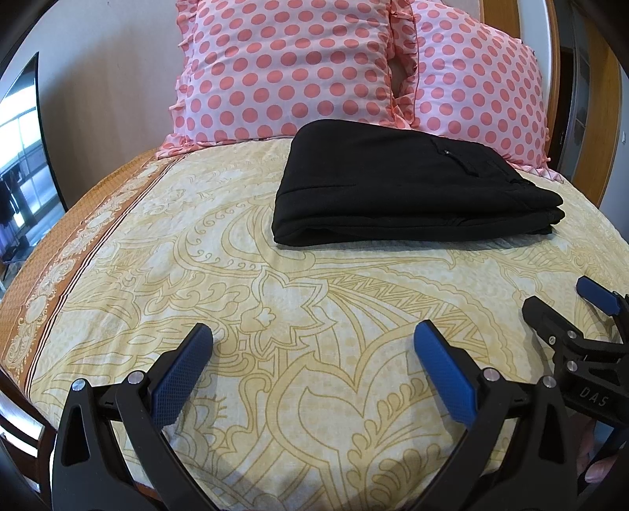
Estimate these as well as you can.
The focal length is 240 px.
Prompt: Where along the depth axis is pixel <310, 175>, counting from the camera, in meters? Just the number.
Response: 0.194

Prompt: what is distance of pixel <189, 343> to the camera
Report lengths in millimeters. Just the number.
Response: 89

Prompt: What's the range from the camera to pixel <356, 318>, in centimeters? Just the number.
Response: 12.5

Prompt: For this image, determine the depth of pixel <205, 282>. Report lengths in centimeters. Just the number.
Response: 14.4

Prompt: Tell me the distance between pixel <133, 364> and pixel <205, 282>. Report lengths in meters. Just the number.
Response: 0.071

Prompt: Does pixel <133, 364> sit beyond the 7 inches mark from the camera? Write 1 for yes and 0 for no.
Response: 0

